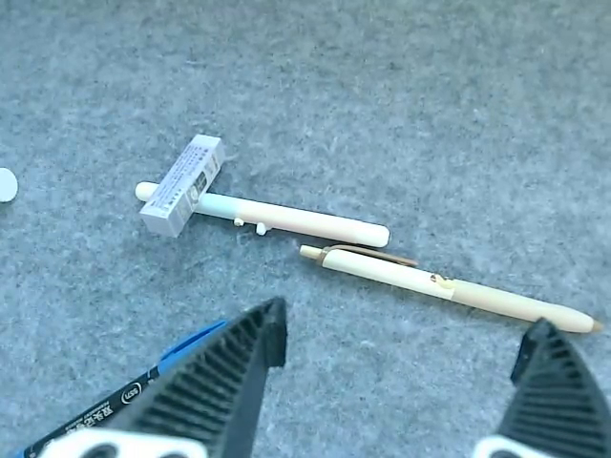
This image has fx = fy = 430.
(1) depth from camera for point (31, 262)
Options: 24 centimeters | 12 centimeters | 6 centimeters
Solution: 24 centimeters
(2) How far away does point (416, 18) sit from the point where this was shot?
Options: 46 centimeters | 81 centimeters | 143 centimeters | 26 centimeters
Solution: 26 centimeters
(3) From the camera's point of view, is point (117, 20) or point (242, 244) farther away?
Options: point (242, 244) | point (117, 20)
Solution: point (117, 20)
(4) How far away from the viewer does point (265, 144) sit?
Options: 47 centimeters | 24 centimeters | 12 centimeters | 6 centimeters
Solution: 24 centimeters
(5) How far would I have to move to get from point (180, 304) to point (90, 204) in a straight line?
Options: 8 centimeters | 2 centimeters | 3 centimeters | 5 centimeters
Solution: 8 centimeters
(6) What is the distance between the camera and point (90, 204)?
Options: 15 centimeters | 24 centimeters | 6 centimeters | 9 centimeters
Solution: 24 centimeters
